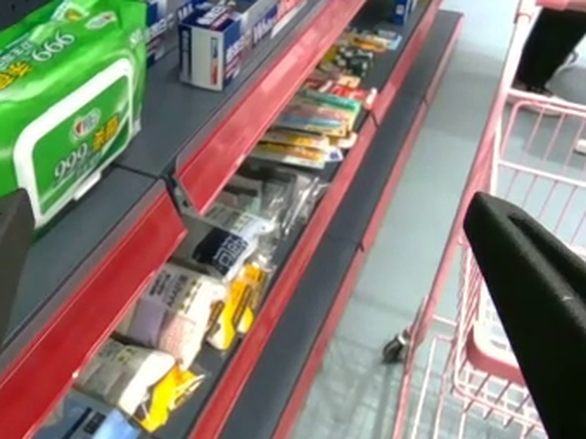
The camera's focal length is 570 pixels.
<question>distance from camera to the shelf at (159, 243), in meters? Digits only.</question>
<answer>0.40</answer>
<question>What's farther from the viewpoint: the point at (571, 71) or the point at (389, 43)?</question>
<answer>point at (571, 71)</answer>
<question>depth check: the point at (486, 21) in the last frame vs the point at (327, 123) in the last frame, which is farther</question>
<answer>point at (486, 21) in the last frame</answer>
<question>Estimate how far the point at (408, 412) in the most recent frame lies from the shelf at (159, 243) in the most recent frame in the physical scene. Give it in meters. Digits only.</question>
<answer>1.05</answer>
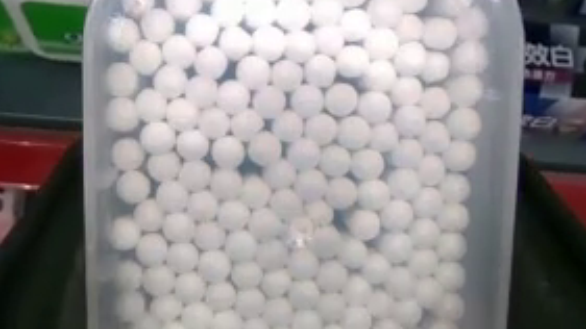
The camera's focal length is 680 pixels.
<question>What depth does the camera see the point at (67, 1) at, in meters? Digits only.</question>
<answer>0.30</answer>
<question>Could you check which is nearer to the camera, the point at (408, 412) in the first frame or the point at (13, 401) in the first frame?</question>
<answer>point at (13, 401) in the first frame</answer>
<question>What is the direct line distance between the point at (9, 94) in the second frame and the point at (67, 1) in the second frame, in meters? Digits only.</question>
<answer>0.09</answer>
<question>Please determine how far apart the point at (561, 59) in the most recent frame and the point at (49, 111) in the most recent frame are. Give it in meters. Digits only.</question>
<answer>0.26</answer>
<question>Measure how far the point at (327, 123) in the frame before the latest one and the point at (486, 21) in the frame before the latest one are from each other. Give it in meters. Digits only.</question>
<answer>1.91</answer>
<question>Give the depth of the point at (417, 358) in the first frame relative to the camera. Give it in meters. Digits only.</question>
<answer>1.41</answer>
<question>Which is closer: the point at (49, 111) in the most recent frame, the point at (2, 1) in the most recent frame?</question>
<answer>point at (2, 1) in the most recent frame</answer>
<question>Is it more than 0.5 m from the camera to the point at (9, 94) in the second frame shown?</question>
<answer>Nope</answer>
